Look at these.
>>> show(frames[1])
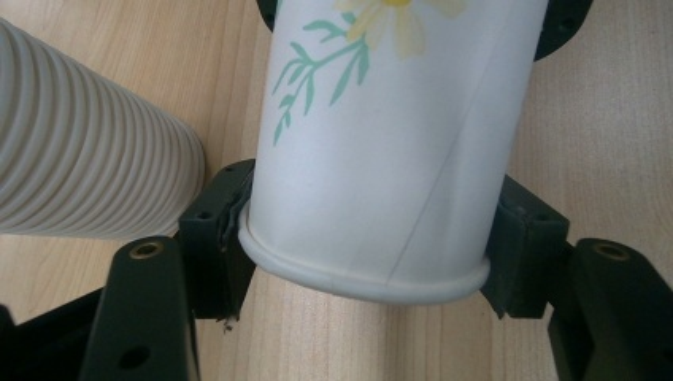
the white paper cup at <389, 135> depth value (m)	0.05
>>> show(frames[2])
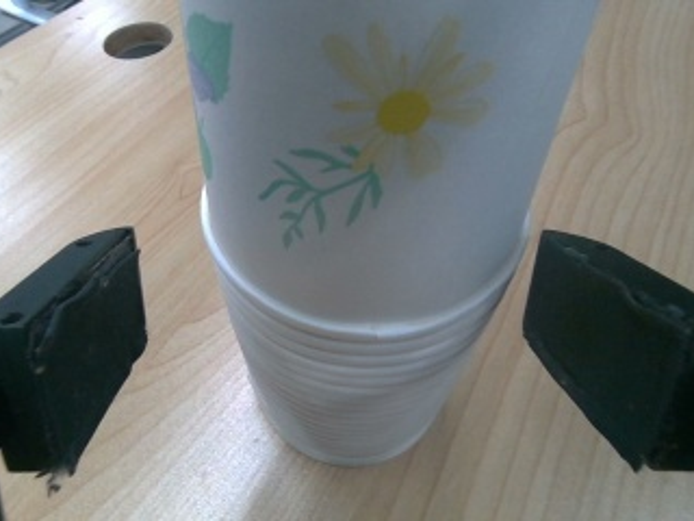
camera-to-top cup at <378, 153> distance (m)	0.06
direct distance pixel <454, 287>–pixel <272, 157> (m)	0.04
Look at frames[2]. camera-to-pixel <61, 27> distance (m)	0.33
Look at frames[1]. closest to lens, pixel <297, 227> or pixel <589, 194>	pixel <297, 227>
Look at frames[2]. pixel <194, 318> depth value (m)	0.19
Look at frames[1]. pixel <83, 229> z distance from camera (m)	0.14
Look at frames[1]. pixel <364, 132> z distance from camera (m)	0.05
